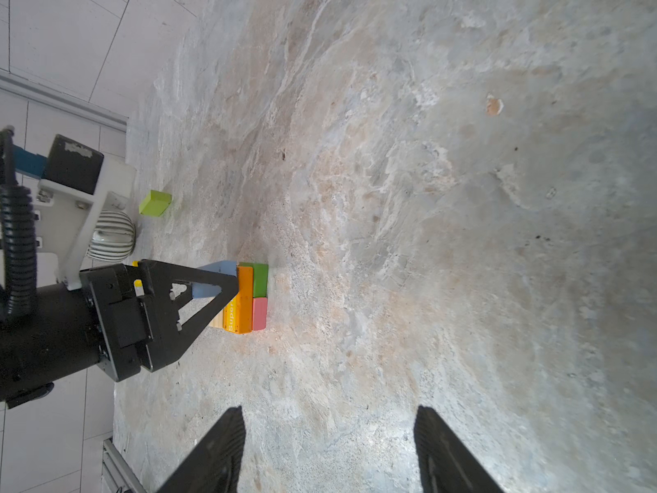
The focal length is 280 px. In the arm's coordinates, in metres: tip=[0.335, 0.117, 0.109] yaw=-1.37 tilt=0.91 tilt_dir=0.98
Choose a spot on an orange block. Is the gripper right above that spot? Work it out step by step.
Orange block: pixel (239, 309)
Where the gripper would land: (431, 372)
Gap right in the image ≈ -0.164 m
Gap up in the image ≈ 0.035 m
Image right, in the arm's axes = (cos(yaw), sin(yaw)) = (cos(-1.37), sin(-1.37)) = (0.199, -0.980)
Image up, in the arm's axes = (-sin(yaw), cos(yaw)) = (0.980, 0.199)
Move = gap right × image right + gap up × image up = -0.164 × (0.199, -0.980) + 0.035 × (0.980, 0.199) = (0.002, 0.168) m
Target = tip + move = (0.335, 0.117) + (0.002, 0.168) = (0.337, 0.285) m
Distance to move = √(0.002² + 0.168²) = 0.168 m
Lined up (within 0.02 m)? 0.168 ≥ 0.02, so no
